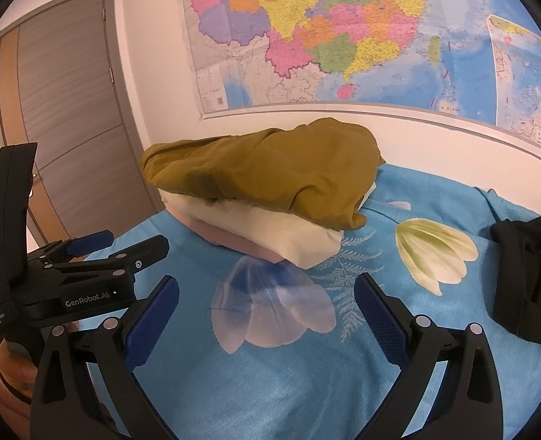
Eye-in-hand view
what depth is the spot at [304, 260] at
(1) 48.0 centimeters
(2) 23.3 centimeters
(2) 23.3 centimeters
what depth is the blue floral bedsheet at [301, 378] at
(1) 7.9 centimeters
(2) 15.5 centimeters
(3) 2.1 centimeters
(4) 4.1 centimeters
(2) 15.5 centimeters
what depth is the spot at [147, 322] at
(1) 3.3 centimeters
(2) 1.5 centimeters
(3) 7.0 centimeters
(3) 7.0 centimeters
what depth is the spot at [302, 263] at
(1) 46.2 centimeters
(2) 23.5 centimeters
(2) 23.5 centimeters
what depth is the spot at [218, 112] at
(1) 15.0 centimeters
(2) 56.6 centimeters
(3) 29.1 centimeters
(2) 56.6 centimeters
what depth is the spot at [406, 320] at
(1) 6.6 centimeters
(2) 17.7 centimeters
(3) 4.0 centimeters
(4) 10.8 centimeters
(1) 6.6 centimeters
